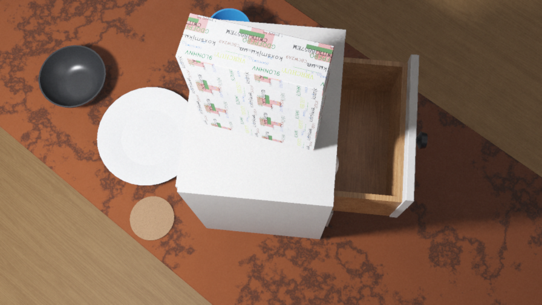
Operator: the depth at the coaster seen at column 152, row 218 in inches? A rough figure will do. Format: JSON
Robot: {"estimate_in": 45}
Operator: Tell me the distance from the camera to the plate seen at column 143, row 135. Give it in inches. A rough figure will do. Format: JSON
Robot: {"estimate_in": 46}
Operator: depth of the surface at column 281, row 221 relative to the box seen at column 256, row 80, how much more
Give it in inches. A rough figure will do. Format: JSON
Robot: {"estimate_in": 13}
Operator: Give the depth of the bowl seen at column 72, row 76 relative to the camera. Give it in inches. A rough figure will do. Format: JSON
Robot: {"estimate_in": 48}
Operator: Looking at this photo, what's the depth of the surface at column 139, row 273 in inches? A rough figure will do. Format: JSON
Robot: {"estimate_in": 69}
